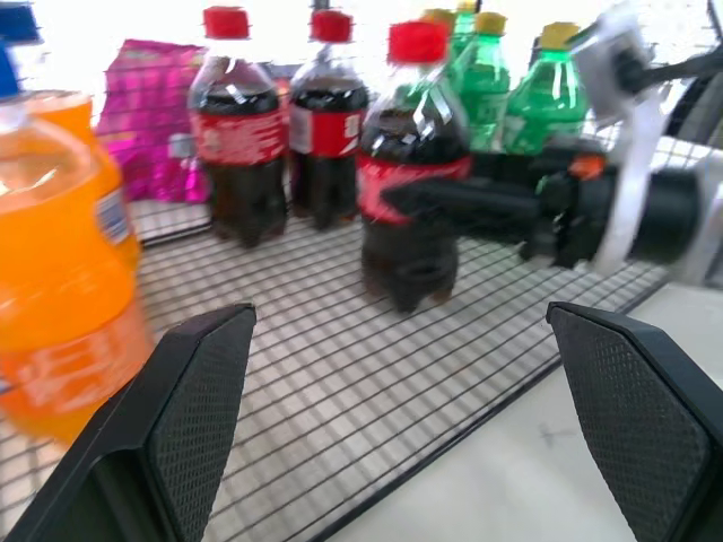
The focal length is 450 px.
* **greater camera distance (the surface at 388,241, the surface at 627,256):** The surface at 388,241.
* **the surface at 23,466 camera distance:** 18.8 centimetres.
* **the surface at 388,241 ↔ the surface at 8,442 distance:** 20.5 centimetres.
* **the surface at 373,516 distance from viewpoint:** 17.7 centimetres.
